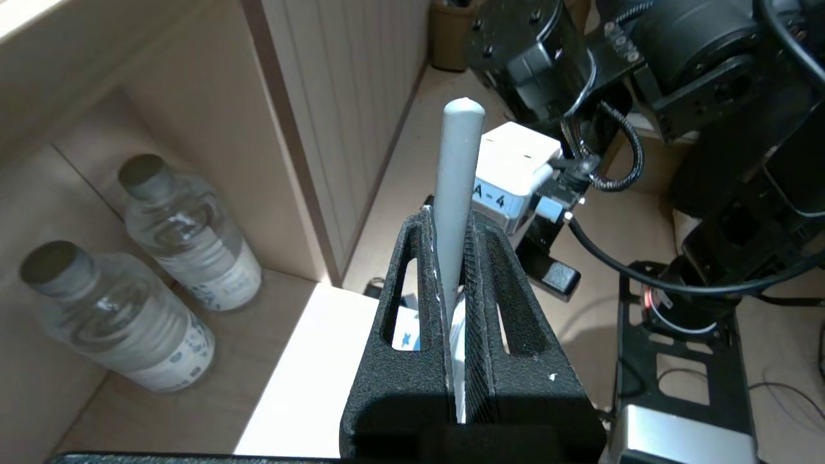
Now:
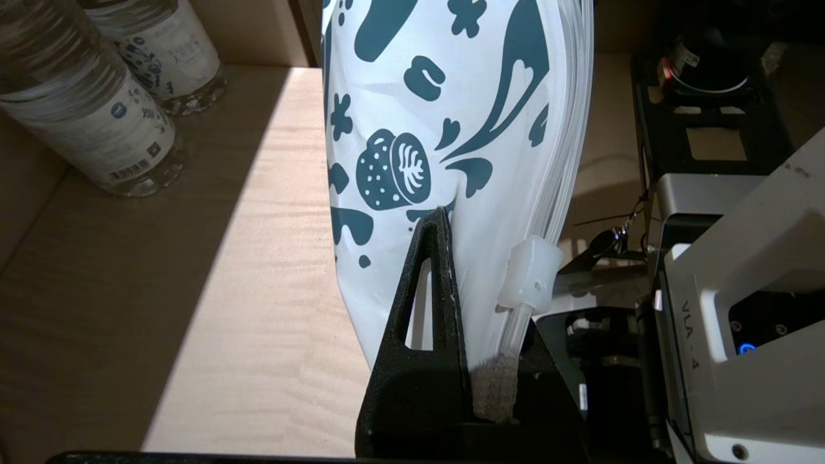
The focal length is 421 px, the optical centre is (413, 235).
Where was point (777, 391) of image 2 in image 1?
out of view
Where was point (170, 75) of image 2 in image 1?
[220, 300]
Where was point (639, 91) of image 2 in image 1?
[622, 309]
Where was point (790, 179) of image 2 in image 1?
out of view
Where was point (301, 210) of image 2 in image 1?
[300, 437]
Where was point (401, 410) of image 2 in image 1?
on the gripper
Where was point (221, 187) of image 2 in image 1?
[241, 398]
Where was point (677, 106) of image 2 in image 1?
[652, 332]
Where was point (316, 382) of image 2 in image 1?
out of view
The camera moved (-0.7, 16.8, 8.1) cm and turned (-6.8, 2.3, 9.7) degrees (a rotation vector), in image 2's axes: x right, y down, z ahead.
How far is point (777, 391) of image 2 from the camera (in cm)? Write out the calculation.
Match in image 1: out of view, so can't triangulate
Depth: about 26.2 cm
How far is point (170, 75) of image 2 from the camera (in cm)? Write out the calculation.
Match in image 1: (220, 300)
Lens distortion: small
Corrected for the turn = (220, 300) rotated by (6.8, -2.3, -9.7) degrees = (212, 283)
Shift in y = 283 - 75 = 208 px
Pixels from centre = 283 - 235 = 48 px
Depth = (focal length * move down - pixels from centre * move ahead) / shift = (421 * 16.8 - 48 * 8.1) / 208 = (7072.8 - 388.8) / 208 = 6684 / 208 = 32.1 cm
